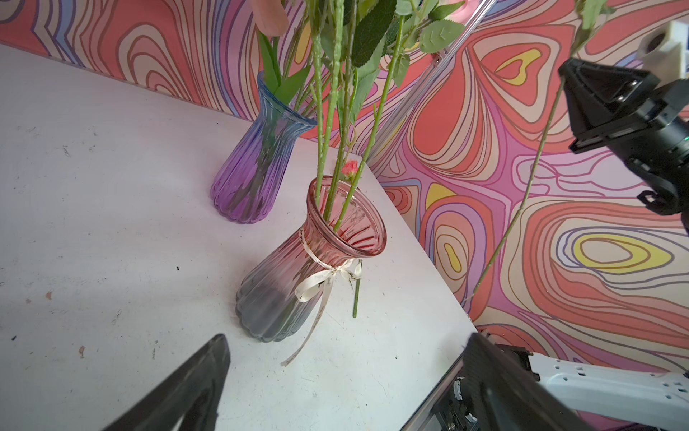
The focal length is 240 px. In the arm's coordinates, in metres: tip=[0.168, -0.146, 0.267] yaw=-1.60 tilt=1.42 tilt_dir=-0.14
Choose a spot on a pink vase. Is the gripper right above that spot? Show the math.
Pink vase: pixel (271, 313)
Where the gripper would land: below the image
Error right in the image ≈ 0.032 m
Error up in the image ≈ 0.119 m
Image right, in the arm's axes = (cos(yaw), sin(yaw)) = (cos(-1.60), sin(-1.60)) = (-0.029, -1.000)
Image up, in the arm's axes = (-sin(yaw), cos(yaw)) = (1.000, -0.029)
Move = error right * image right + error up * image up = 0.032 * (-0.029, -1.000) + 0.119 * (1.000, -0.029) = (0.118, -0.035) m
Target = tip + move = (0.168, -0.146) + (0.118, -0.035) = (0.286, -0.181) m
Length of the move = sqrt(0.118^2 + (-0.035)^2) = 0.123 m
Lined up (within 0.02 m)? 0.123 >= 0.02, so no
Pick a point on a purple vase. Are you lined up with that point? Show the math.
Purple vase: pixel (247, 181)
Where the gripper would land: below the image
Error right in the image ≈ -0.061 m
Error up in the image ≈ 0.288 m
Image right, in the arm's axes = (cos(yaw), sin(yaw)) = (cos(-1.60), sin(-1.60)) = (-0.029, -1.000)
Image up, in the arm's axes = (-sin(yaw), cos(yaw)) = (1.000, -0.029)
Move = error right * image right + error up * image up = -0.061 * (-0.029, -1.000) + 0.288 * (1.000, -0.029) = (0.290, 0.053) m
Target = tip + move = (0.168, -0.146) + (0.290, 0.053) = (0.458, -0.093) m
Length of the move = sqrt(0.290^2 + 0.053^2) = 0.295 m
Lined up (within 0.02 m)? 0.295 >= 0.02, so no
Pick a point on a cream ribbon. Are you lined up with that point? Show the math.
Cream ribbon: pixel (319, 282)
Where the gripper would land: below the image
Error right in the image ≈ 0.047 m
Error up in the image ≈ 0.117 m
Image right, in the arm's axes = (cos(yaw), sin(yaw)) = (cos(-1.60), sin(-1.60)) = (-0.029, -1.000)
Image up, in the arm's axes = (-sin(yaw), cos(yaw)) = (1.000, -0.029)
Move = error right * image right + error up * image up = 0.047 * (-0.029, -1.000) + 0.117 * (1.000, -0.029) = (0.116, -0.050) m
Target = tip + move = (0.168, -0.146) + (0.116, -0.050) = (0.284, -0.196) m
Length of the move = sqrt(0.116^2 + (-0.050)^2) = 0.126 m
Lined up (within 0.02 m)? 0.126 >= 0.02, so no
